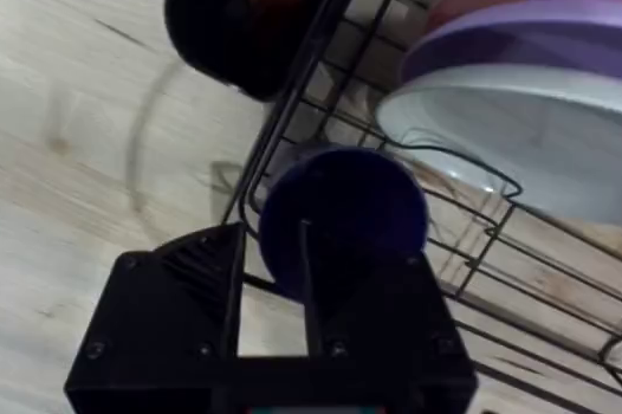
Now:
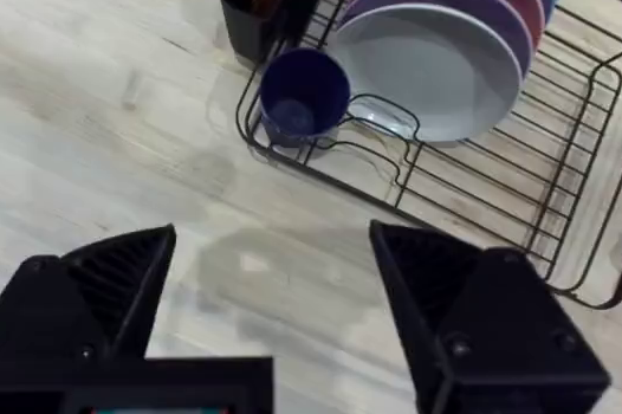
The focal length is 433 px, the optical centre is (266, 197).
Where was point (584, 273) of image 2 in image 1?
out of view
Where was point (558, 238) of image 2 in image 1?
out of view
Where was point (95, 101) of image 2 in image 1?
[0, 135]
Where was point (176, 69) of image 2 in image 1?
[126, 78]
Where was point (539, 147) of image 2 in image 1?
out of view
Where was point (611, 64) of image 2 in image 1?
out of view
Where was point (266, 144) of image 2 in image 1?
hidden
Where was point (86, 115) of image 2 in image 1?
out of view
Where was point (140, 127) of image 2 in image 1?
[77, 175]
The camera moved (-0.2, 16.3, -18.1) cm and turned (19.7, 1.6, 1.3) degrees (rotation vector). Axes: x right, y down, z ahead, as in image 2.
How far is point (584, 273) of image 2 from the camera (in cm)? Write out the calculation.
Same point in image 1: out of view, so can't triangulate
Depth ≈ 45.2 cm
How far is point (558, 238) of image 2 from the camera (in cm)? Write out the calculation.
Same point in image 1: out of view, so can't triangulate
Depth ≈ 49.5 cm
